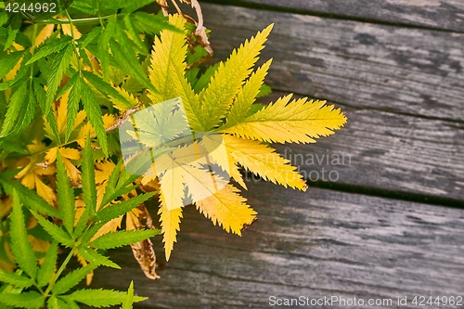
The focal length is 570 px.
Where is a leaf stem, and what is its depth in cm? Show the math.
Pixel: (59, 271)
Edge pixels: (44, 296), (75, 247)
Span in the image = sqrt((75 - 44)**2 + (296 - 247)**2) = 58 px
True span ~ 5.7 cm
Distance = focal length * true span / span in the image = 570 * 5.7 / 58 = 56.0 cm
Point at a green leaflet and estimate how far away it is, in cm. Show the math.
Pixel: (21, 240)
Edge pixels: (13, 192), (30, 276)
Span in the image = sqrt((30 - 13)**2 + (276 - 192)**2) = 86 px
True span ~ 8.3 cm
Distance = focal length * true span / span in the image = 570 * 8.3 / 86 = 55.0 cm
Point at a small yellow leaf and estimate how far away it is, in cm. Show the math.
Pixel: (264, 161)
Edge pixels: (223, 136), (305, 186)
Span in the image = sqrt((305 - 223)**2 + (186 - 136)**2) = 96 px
True span ~ 8.8 cm
Distance = focal length * true span / span in the image = 570 * 8.8 / 96 = 52.2 cm
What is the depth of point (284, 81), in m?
0.727
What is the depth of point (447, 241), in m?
0.743
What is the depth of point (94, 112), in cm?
48.2
